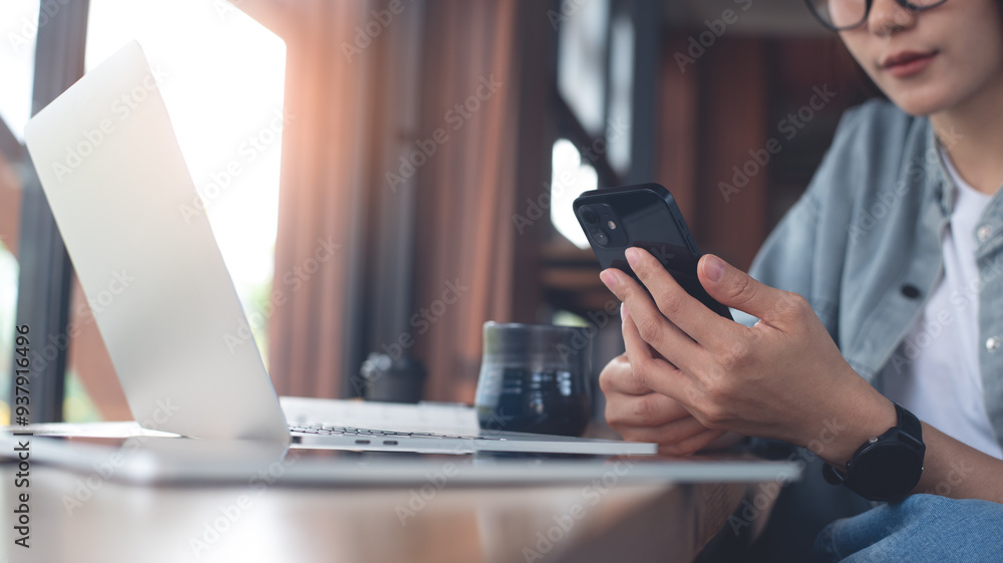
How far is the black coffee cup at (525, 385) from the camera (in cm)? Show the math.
Edges: (475, 393), (591, 393)
Actual size ~ 12.1 cm
Apparent size = 591 - 475 = 116 px
Focal length ~ 710 px
Distance = focal length * actual size / apparent size = 710 * 12.1 / 116 = 74.1 cm
